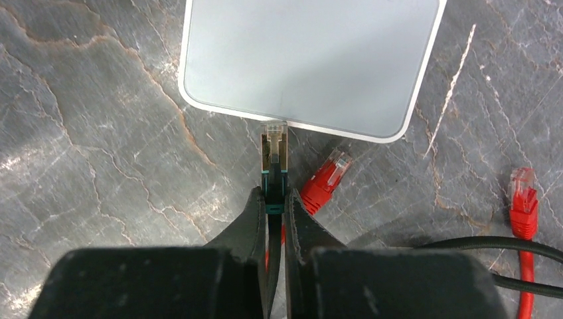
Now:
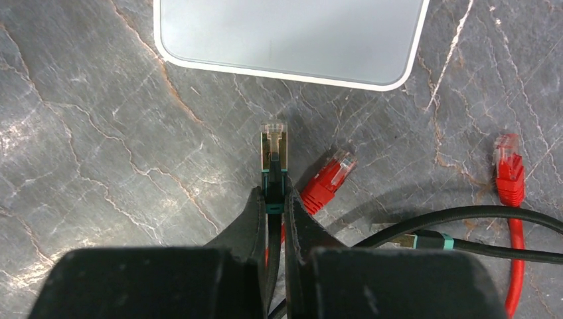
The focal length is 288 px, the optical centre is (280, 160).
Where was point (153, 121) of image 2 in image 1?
[170, 163]
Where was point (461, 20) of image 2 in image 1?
[454, 77]
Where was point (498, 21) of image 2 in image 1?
[488, 78]
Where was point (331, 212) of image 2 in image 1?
hidden
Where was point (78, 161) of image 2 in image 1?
[100, 198]
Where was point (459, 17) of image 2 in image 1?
[452, 74]
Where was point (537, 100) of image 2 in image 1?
[529, 148]
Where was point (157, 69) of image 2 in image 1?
[177, 117]
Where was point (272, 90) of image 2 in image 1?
hidden
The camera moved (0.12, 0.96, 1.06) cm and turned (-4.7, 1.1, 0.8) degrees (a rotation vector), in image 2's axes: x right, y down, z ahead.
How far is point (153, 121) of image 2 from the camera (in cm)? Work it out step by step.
In image 1: (170, 163)
Lens distortion: small
Corrected for the turn = (170, 163) rotated by (4.7, -1.1, -0.8) degrees = (163, 141)
Shift in y = 141 - 121 = 20 px
Pixels from centre = 141 - 160 = -19 px
Depth = (focal length * move down - pixels from centre * move ahead) / shift = (288 * 0.96 - (-19) * 1.06) / 20 = (276.48 - (-20.14)) / 20 = 296.62 / 20 = 14.8 cm
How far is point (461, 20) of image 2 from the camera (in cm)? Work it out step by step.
In image 1: (454, 77)
Lens distortion: small
Corrected for the turn = (454, 77) rotated by (4.7, -1.1, -0.8) degrees = (450, 49)
Shift in y = 49 - 20 = 29 px
Pixels from centre = 49 - 160 = -111 px
Depth = (focal length * move down - pixels from centre * move ahead) / shift = (288 * 0.96 - (-111) * 1.06) / 29 = (276.48 - (-117.66)) / 29 = 394.14 / 29 = 13.6 cm
